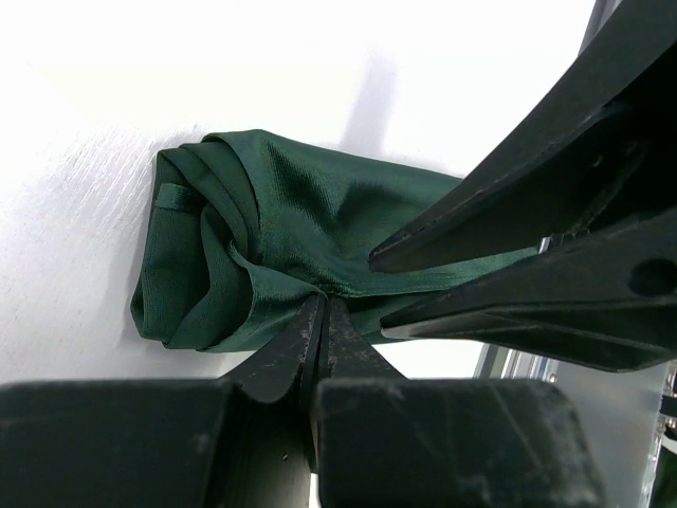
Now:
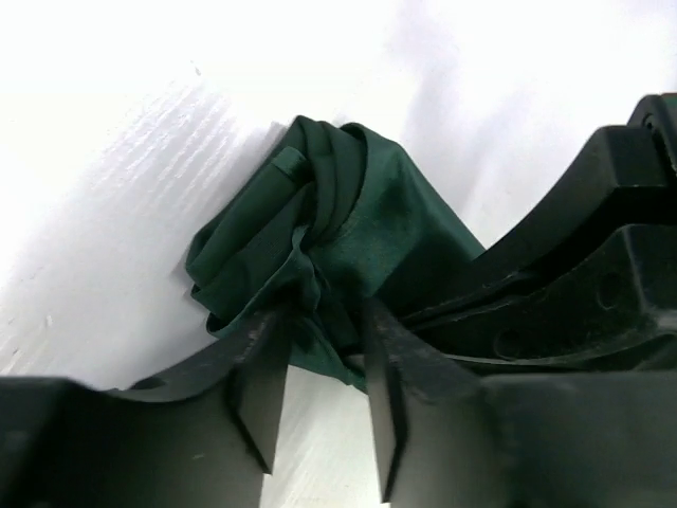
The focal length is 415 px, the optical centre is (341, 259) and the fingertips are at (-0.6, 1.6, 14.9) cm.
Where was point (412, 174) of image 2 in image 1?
[294, 147]
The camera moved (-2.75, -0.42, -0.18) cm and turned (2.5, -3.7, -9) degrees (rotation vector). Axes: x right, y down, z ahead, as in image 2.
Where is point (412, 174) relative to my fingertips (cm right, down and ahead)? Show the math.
Match in image 1: (294, 147)
Lens distortion: small
With the camera's turn undone = (294, 147) rotated by (-2.5, 3.7, 9) degrees = (338, 163)
Parallax in x = 338 - 412 = -74 px
Pixels from centre = 338 - 341 = -3 px
Depth = (focal length * move right - pixels from centre * move ahead) / parallax = (415 * (-2.75) - (-3) * (-0.18)) / (-74) = (-1141.25 - 0.54) / (-74) = -1141.79 / (-74) = 15.4 cm
Right of the camera = (x - centre x) * depth / focal length = (412 - 341) * 15.4 / 415 = 2.6 cm
Down from the camera = (y - centre y) * depth / focal length = (174 - 259) * 15.4 / 415 = -3.2 cm
From the fingertips = (right, down, depth) - fingertips = (2.6, -3.2, 15.4) - (-0.6, 1.6, 14.9) = (3.2, -4.8, 0.5) cm
Would closing now pinch that exact spot? no
